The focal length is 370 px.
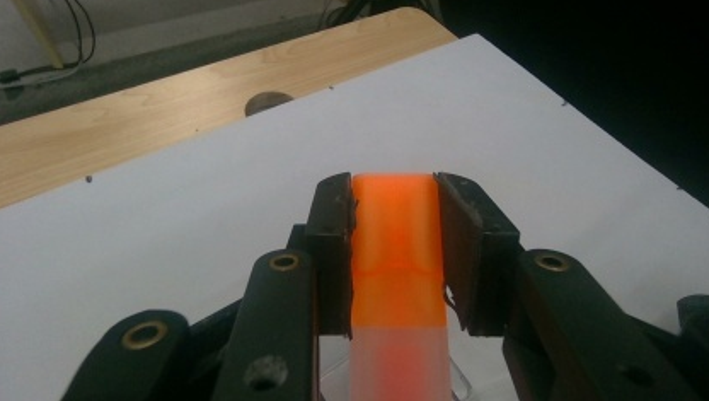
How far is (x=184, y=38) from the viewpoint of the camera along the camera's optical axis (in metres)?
1.43

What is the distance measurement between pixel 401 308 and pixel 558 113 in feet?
1.12

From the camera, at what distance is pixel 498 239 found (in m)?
0.07

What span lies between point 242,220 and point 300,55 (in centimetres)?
21.1

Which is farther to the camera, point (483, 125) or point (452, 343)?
point (483, 125)

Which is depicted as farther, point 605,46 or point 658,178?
point 605,46

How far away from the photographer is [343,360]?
0.21 metres

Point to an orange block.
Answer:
[396, 243]

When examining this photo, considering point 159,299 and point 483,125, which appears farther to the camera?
point 483,125

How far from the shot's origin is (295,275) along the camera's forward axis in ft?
0.23

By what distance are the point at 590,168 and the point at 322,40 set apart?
292mm

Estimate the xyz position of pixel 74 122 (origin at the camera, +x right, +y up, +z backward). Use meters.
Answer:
(-0.231, 0.065, -0.303)

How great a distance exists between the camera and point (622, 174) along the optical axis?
316mm

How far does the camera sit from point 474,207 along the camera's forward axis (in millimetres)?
85

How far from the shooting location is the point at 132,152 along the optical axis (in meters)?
0.29

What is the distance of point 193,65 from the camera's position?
137.4 centimetres

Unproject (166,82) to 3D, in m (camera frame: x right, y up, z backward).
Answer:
(-0.173, 0.108, -0.338)

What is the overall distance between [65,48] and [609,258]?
1650mm
